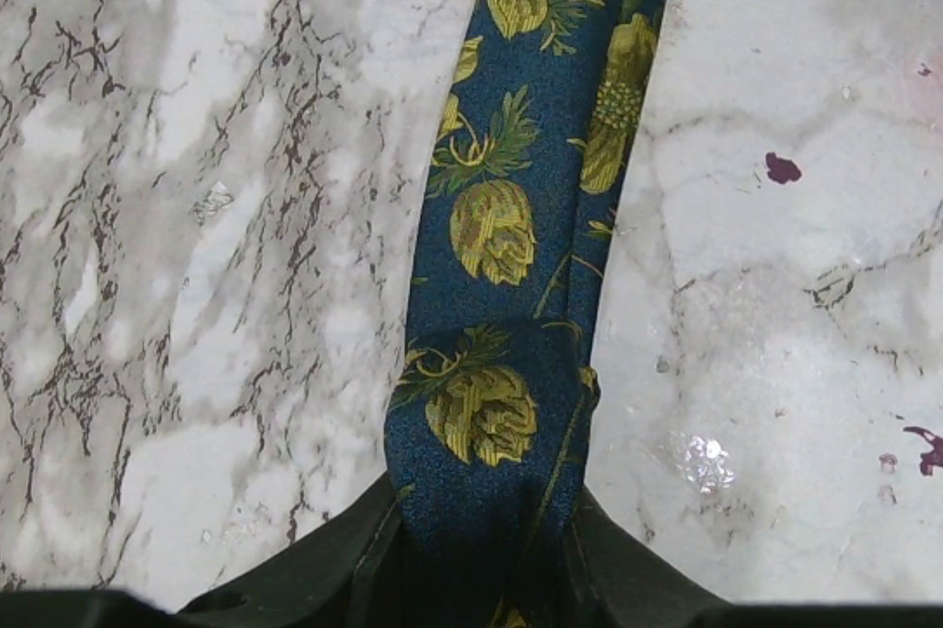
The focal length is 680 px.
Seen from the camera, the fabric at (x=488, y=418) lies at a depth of 11.5 centimeters.
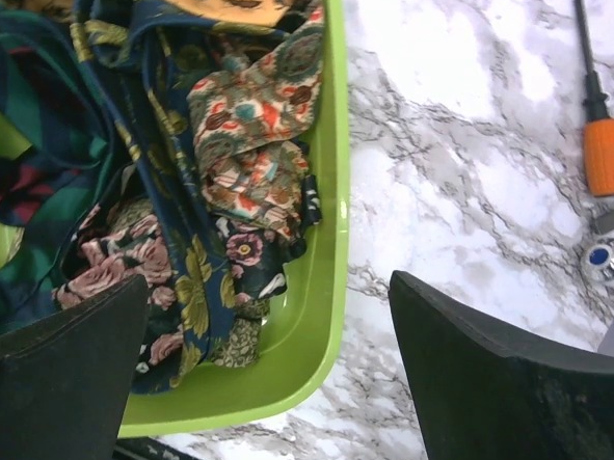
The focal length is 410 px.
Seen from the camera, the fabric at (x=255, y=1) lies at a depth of 24.6 centimeters.
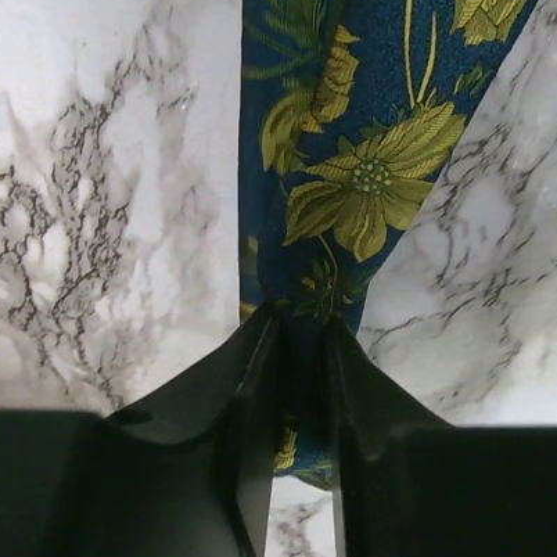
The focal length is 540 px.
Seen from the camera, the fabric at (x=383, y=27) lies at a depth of 10.5 centimeters.
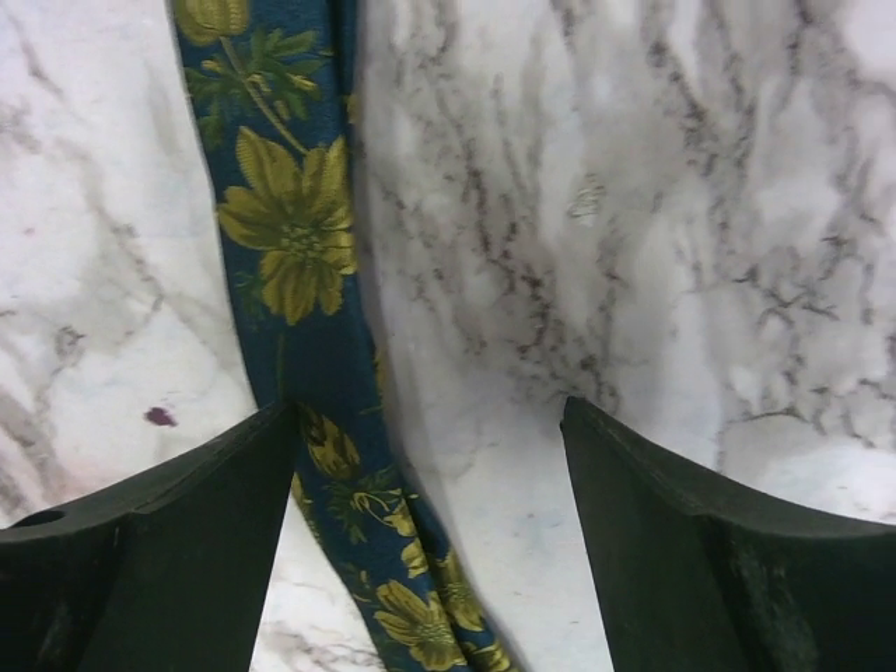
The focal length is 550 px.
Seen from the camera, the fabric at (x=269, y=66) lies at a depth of 11.1 centimeters.
